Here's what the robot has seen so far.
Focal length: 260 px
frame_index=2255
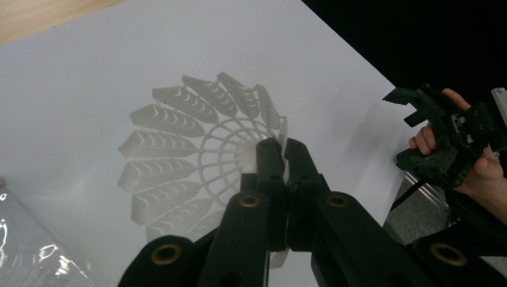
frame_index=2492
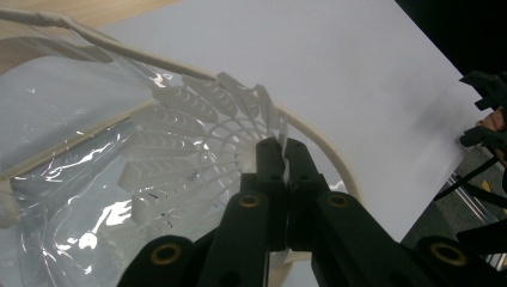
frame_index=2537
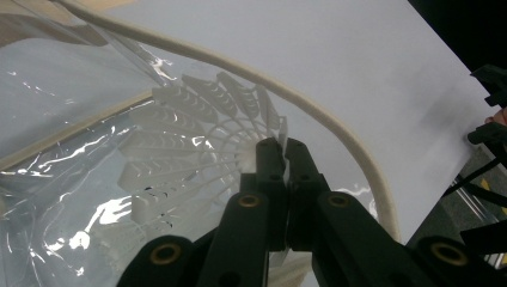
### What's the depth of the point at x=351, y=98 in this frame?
About 42.1 cm.

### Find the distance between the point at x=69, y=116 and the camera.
About 28.4 cm.

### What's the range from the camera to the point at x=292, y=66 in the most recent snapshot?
About 40.4 cm.

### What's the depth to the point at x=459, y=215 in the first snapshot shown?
About 43.9 cm.

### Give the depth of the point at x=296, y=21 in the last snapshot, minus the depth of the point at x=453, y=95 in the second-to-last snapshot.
-9.4 cm.

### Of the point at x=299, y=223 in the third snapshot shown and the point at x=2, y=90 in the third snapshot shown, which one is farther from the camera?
The point at x=2, y=90 in the third snapshot shown.

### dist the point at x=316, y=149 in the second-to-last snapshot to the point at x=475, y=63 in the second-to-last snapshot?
About 52.9 cm.

